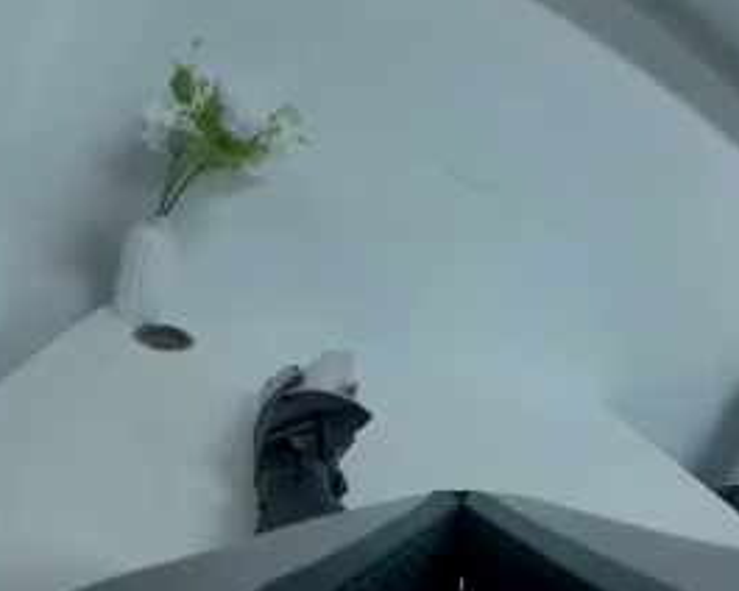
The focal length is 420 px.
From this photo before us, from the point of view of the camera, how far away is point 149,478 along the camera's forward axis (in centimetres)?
27.2

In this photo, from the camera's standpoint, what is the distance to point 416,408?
0.486 meters

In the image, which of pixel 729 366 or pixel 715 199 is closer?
pixel 715 199

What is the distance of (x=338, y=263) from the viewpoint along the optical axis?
0.556m

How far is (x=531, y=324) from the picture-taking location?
615mm

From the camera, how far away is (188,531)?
0.792 feet

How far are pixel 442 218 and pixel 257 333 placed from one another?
0.289 metres

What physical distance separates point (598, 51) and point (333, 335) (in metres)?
0.577

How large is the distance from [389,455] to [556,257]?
1.304ft

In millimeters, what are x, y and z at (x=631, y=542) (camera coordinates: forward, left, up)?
(71, -53, -54)

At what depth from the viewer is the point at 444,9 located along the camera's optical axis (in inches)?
19.06

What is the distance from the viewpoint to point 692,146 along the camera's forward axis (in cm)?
57.0

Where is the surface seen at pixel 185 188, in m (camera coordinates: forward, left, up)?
(0.465, 0.211, 0.119)

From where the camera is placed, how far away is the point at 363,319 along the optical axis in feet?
1.898

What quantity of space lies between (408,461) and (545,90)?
1.701 ft

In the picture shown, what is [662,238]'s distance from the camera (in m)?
0.608

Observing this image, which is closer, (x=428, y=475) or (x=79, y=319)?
(x=428, y=475)

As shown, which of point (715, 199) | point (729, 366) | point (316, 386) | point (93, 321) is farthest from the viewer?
point (729, 366)

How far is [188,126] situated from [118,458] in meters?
0.274

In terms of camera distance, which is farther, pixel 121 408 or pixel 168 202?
pixel 168 202

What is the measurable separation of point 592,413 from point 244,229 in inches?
23.43

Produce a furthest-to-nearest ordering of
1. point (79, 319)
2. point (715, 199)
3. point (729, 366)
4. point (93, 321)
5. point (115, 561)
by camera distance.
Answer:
point (729, 366) > point (715, 199) > point (79, 319) > point (93, 321) > point (115, 561)

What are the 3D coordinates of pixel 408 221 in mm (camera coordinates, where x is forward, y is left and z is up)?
(553, -50, 99)
